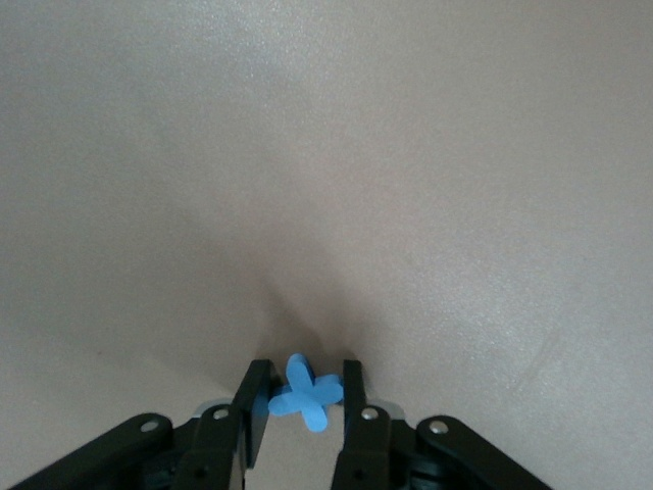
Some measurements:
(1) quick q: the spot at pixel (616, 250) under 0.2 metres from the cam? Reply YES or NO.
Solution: YES.
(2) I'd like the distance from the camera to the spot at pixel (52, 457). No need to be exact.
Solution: 0.16 metres.
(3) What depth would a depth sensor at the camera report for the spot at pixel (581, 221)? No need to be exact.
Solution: 0.15 metres.
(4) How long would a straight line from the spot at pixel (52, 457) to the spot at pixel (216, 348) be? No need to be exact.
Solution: 0.08 metres.
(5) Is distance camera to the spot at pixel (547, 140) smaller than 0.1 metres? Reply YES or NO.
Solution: NO.
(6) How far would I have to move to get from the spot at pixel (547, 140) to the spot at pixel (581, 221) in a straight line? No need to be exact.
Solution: 0.03 metres.
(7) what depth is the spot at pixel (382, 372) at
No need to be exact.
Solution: 0.16 metres.
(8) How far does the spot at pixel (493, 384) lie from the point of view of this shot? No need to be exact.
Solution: 0.16 metres.
